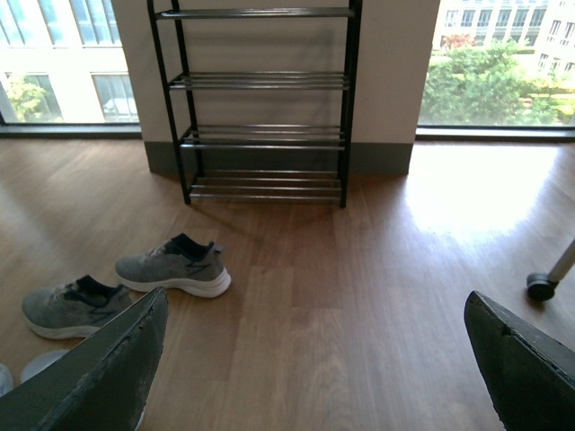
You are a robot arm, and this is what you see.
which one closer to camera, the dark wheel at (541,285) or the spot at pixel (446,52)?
The dark wheel at (541,285) sits closer.
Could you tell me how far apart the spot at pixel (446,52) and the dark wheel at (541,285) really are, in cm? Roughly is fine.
It's about 112 centimeters.
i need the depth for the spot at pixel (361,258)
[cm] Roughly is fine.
Depth: 89 centimeters.
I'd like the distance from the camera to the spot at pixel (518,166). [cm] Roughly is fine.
Approximately 134 centimeters.
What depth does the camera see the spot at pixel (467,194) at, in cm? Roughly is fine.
117 centimeters.
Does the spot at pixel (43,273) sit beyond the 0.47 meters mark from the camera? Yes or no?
yes
